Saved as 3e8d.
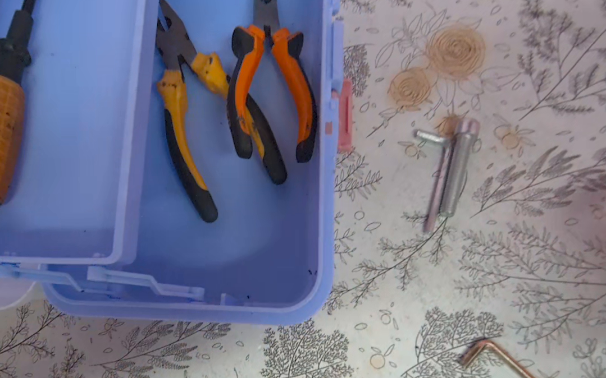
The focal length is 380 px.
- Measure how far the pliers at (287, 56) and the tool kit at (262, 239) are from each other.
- 11.8cm
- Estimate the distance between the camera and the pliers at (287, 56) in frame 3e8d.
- 27.6cm
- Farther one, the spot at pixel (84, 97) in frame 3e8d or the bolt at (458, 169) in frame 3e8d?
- The bolt at (458, 169) in frame 3e8d
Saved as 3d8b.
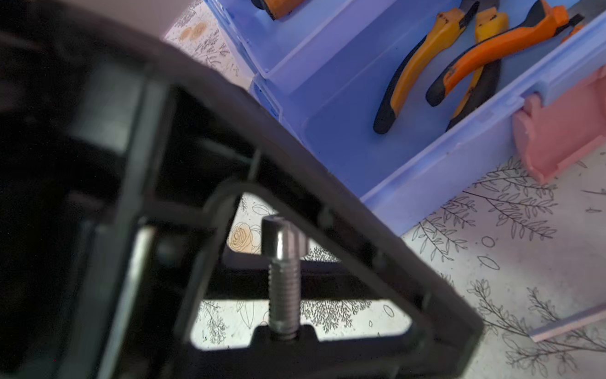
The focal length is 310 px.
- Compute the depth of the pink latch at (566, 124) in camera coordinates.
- 16.8cm
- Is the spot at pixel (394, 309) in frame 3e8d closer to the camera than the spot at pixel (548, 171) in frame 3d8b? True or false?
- False
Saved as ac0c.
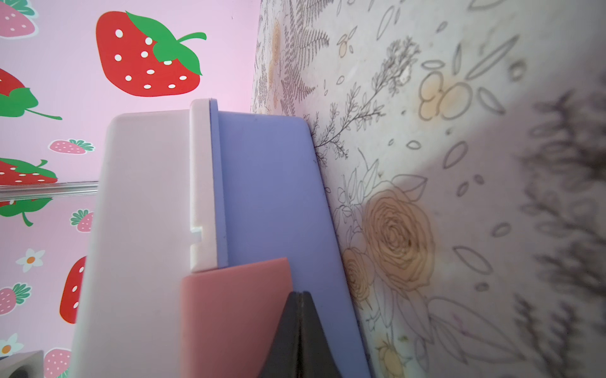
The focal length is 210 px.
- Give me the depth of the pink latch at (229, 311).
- 8.4cm
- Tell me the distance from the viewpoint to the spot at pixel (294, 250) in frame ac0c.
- 11.5cm
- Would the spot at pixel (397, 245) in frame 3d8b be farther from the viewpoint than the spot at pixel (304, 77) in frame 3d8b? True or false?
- False
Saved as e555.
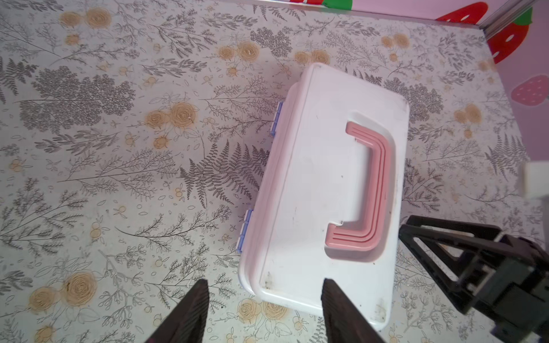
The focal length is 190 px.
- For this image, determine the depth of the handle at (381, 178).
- 20.7cm
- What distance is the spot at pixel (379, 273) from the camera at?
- 18.5cm
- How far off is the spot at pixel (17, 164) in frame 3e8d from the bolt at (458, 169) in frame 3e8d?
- 27.0cm
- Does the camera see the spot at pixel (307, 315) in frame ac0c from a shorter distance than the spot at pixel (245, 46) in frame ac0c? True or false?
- True
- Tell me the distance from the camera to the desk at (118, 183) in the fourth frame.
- 28.3cm
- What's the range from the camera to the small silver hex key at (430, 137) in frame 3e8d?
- 28.0cm
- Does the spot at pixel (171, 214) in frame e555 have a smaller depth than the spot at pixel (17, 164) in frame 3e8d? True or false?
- False
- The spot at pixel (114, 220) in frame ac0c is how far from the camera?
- 9.5cm
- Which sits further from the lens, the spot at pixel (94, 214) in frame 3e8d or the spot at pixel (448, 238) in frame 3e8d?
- The spot at pixel (448, 238) in frame 3e8d
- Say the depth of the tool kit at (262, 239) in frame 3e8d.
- 25.9cm
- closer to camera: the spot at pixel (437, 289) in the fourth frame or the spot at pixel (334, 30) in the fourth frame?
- The spot at pixel (437, 289) in the fourth frame
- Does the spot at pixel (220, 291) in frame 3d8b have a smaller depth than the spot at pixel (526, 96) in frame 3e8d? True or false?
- True
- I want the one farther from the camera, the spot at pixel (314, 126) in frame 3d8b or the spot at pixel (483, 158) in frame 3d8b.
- The spot at pixel (314, 126) in frame 3d8b
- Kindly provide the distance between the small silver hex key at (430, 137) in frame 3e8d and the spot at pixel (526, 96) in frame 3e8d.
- 7.0cm
